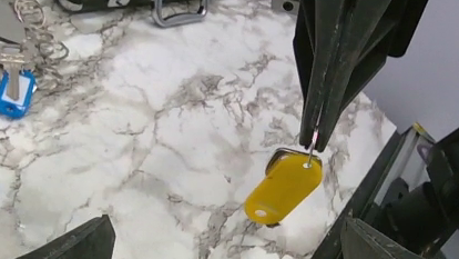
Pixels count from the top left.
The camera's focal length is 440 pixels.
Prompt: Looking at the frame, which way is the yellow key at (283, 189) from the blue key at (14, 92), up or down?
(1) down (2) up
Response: (1) down

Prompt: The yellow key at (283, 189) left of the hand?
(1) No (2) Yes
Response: (1) No

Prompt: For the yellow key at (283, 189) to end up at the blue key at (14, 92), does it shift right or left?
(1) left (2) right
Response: (1) left

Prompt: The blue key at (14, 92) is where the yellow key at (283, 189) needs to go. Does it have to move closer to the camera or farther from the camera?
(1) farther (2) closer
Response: (1) farther

